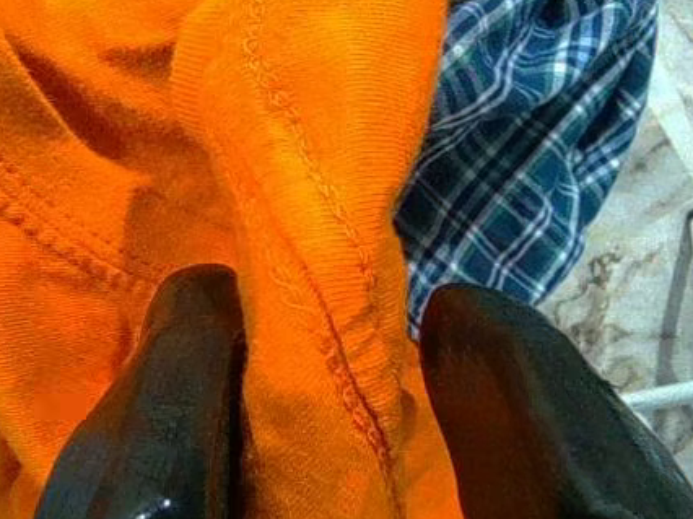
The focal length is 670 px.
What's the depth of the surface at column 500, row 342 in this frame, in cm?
It's about 7.4 cm away.
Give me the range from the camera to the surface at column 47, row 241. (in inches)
Depth: 3.9 in.
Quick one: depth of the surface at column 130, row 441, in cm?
The camera is 5.9 cm from the surface at column 130, row 441.
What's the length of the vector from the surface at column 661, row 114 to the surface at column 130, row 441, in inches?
Approximately 45.7 in.
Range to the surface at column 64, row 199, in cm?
10.1 cm or so.
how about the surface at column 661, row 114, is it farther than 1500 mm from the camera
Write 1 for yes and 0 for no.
0
